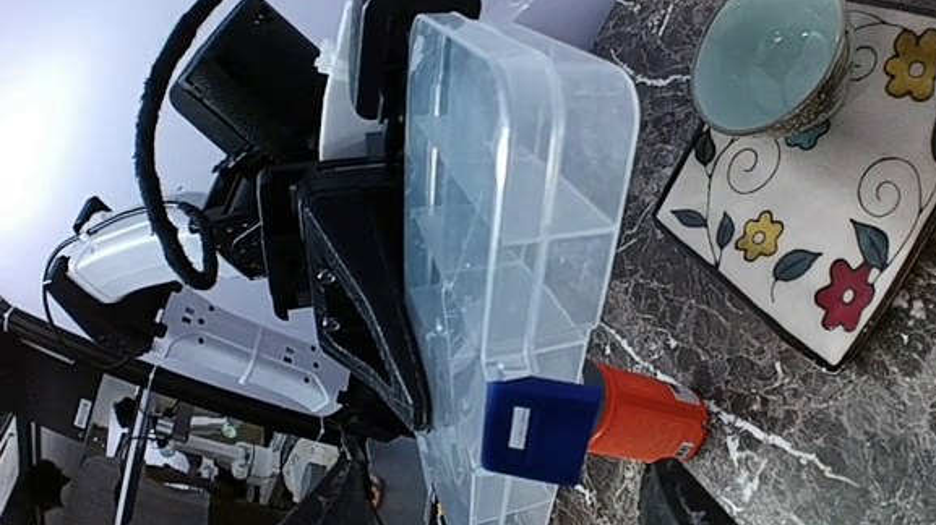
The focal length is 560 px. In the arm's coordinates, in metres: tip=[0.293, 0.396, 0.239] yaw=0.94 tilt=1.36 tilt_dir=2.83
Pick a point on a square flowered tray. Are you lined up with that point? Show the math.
Square flowered tray: pixel (813, 221)
Going straight down, the gripper lands at: (527, 490)
Error right in the image ≈ 0.000 m
Error up in the image ≈ 0.167 m
Image right, in the arm's axes = (cos(yaw), sin(yaw)) = (cos(0.94), sin(0.94)) = (0.590, 0.808)
Image up, in the arm's axes = (-sin(yaw), cos(yaw)) = (-0.808, 0.590)
Move = error right × image right + error up × image up = 0.000 × (0.590, 0.808) + 0.167 × (-0.808, 0.590) = (-0.135, 0.099) m
Target = tip + move = (0.293, 0.396) + (-0.135, 0.099) = (0.158, 0.495) m
Length of the move = √((-0.135)² + 0.099²) = 0.167 m
Lined up (within 0.02 m)? 0.167 ≥ 0.02, so no
